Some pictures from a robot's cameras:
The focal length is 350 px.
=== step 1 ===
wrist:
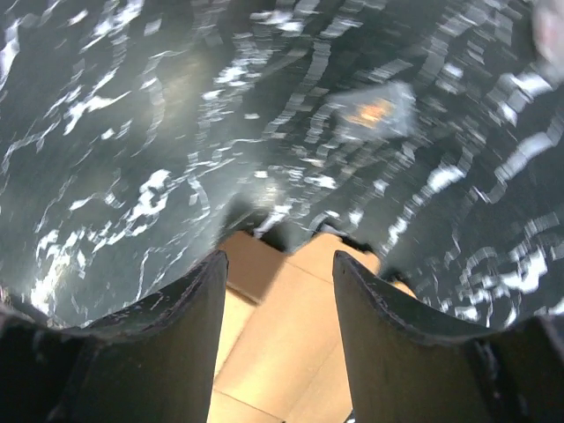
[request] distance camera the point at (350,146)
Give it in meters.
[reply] 0.288
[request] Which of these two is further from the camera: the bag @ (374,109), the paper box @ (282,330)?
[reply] paper box
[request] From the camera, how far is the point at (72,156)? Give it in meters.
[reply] 0.301
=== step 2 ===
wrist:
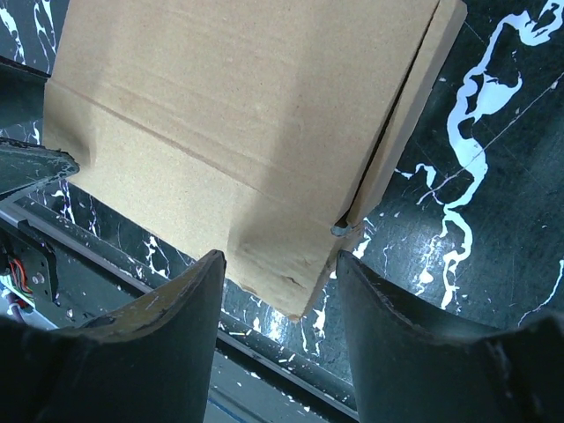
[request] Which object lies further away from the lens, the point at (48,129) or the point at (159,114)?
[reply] point at (48,129)
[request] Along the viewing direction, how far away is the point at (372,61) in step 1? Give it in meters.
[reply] 0.268
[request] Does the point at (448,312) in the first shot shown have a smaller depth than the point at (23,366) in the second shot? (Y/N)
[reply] N
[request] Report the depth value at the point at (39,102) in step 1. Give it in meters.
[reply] 0.289
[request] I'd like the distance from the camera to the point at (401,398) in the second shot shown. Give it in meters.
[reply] 0.070
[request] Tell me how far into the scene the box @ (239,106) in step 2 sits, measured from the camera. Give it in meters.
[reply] 0.142
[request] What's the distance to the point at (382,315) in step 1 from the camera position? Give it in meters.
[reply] 0.080
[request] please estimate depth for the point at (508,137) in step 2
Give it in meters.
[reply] 0.157
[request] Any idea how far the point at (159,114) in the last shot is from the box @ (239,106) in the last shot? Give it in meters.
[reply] 0.042
